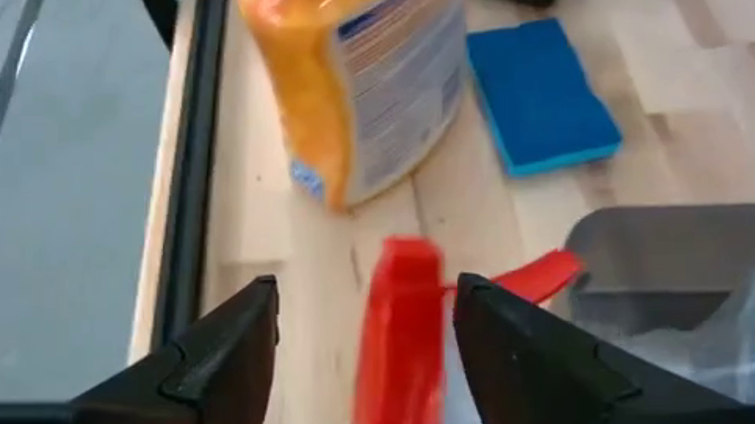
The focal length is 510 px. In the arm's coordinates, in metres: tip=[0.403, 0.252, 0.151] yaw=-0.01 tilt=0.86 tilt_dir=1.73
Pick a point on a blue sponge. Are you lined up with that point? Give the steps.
Blue sponge: pixel (544, 110)
Spot straight below the gripper: (411, 399)
Error right in the image ≈ 0.091 m
Error up in the image ≈ 0.158 m
Image right, in the arm's axes = (cos(yaw), sin(yaw)) = (cos(-0.01), sin(-0.01)) = (1.000, -0.010)
Image up, in the arm's axes = (-sin(yaw), cos(yaw)) = (0.010, 1.000)
Move = error right × image right + error up × image up = 0.091 × (1.000, -0.010) + 0.158 × (0.010, 1.000) = (0.093, 0.157) m
Goal = tip + move = (0.403, 0.252) + (0.093, 0.157) = (0.496, 0.409) m
Distance to move = √(0.093² + 0.157²) = 0.182 m
Lined up (within 0.02 m)? 0.182 ≥ 0.02, so no
